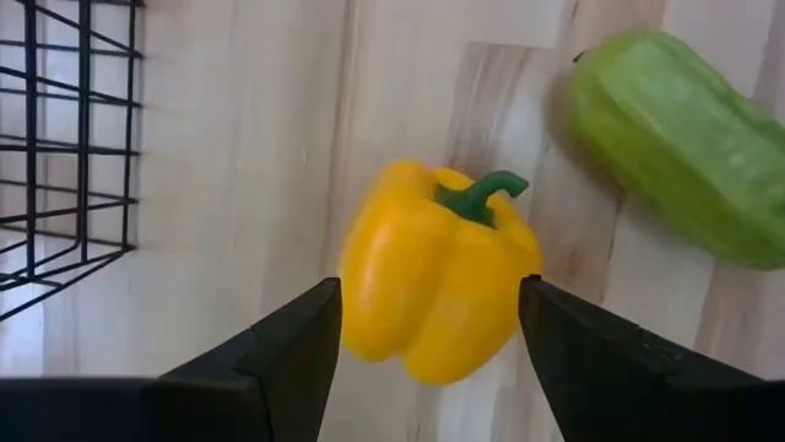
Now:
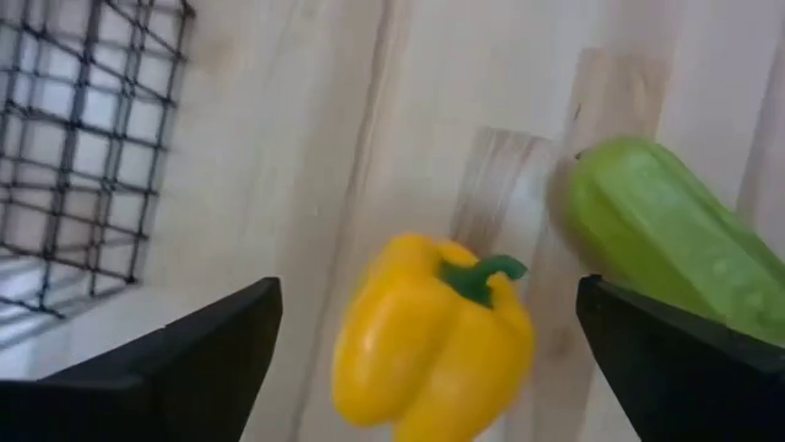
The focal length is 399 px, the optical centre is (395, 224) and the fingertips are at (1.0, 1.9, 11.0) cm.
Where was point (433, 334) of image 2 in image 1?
[435, 260]
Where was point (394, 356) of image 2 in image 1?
[397, 285]
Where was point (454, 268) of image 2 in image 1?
[452, 191]
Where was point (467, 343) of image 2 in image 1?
[472, 264]
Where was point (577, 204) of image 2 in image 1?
[578, 111]
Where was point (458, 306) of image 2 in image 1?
[459, 229]
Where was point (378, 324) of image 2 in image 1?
[376, 255]
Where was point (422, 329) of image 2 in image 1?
[423, 256]
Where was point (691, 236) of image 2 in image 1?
[705, 131]
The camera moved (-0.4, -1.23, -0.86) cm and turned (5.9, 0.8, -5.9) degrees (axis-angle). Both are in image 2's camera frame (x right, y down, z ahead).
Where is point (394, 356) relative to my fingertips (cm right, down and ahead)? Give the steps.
Same point in image 1: (397, 285)
Lens distortion: small
Corrected for the turn = (397, 285) rotated by (-5.9, -0.8, 5.9) degrees = (383, 327)
Parallax in y = 327 − 356 = -29 px
Pixels from centre = 327 − 224 = 103 px
Depth = (focal length × move down − pixels from centre × move ahead) / parallax = (399 × (-1.23) − 103 × (-0.86)) / (-29) = (-490.77 − (-88.58)) / (-29) = -402.19 / (-29) = 13.9 cm
Right of the camera = (x − centre x) × depth / focal length = (394 − 395) × 13.9 / 399 = 0.0 cm
Down from the camera = (y − centre y) × depth / focal length = (356 − 224) × 13.9 / 399 = 4.6 cm
From the fingertips = (right, down, depth) − fingertips = (0.0, 4.6, 13.9) − (1.0, 1.9, 11.0) = (-1.0, 2.7, 2.9) cm
Is that point where the fingertips would close? no
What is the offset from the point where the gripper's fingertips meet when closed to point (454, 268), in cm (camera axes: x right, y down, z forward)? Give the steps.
Same point in image 1: (452, 191)
Lens distortion: small
Corrected for the turn = (452, 191) rotated by (-5.9, -0.8, 5.9) degrees = (447, 238)
Parallax in y = 238 − 268 = -30 px
Pixels from centre = 238 − 224 = 14 px
Depth = (focal length × move down − pixels from centre × move ahead) / parallax = (399 × (-1.23) − 14 × (-0.86)) / (-30) = (-490.77 − (-12.04)) / (-30) = -478.73 / (-30) = 16.0 cm
Right of the camera = (x − centre x) × depth / focal length = (454 − 395) × 16.0 / 399 = 2.4 cm
Down from the camera = (y − centre y) × depth / focal length = (268 − 224) × 16.0 / 399 = 1.8 cm
From the fingertips = (right, down, depth) − fingertips = (2.4, 1.8, 16.0) − (1.0, 1.9, 11.0) = (1.4, -0.1, 5.0) cm
Is that point where the fingertips would close? no
